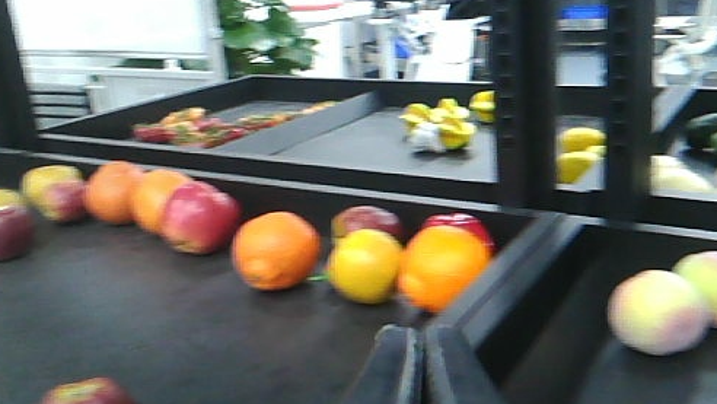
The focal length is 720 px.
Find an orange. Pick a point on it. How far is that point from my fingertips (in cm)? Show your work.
Where the fingertips would meet: pixel (419, 380), depth ≈ 12.0 cm
Orange: pixel (274, 245), depth ≈ 81.5 cm
Forward = object depth - fingertip depth = 81.5 - 12.0 = 69.5 cm
Right of the fingertips ≈ -16.3 cm
Down from the fingertips ≈ 2.1 cm
Total distance = √(forward² + right² + down²) = √(69.5² + (-16.3)² + 2.1²) = 71.4 cm
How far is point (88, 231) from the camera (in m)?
1.086
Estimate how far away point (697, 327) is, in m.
0.647
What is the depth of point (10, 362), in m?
0.721
